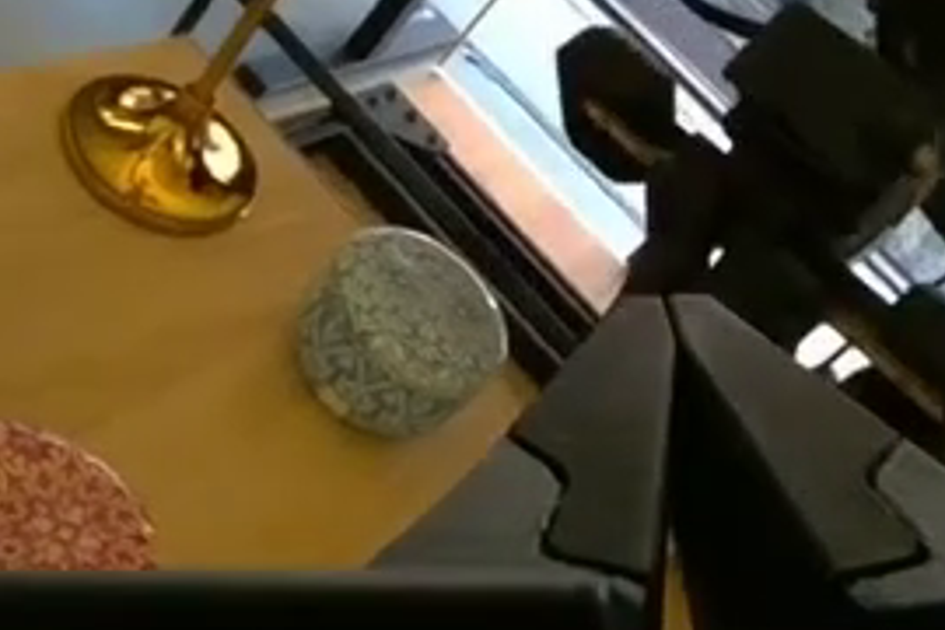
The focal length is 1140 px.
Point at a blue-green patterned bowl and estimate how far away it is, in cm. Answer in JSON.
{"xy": [397, 316], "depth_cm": 33.9}
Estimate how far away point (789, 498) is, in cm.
6.7
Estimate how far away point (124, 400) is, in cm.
30.0
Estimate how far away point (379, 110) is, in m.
0.716
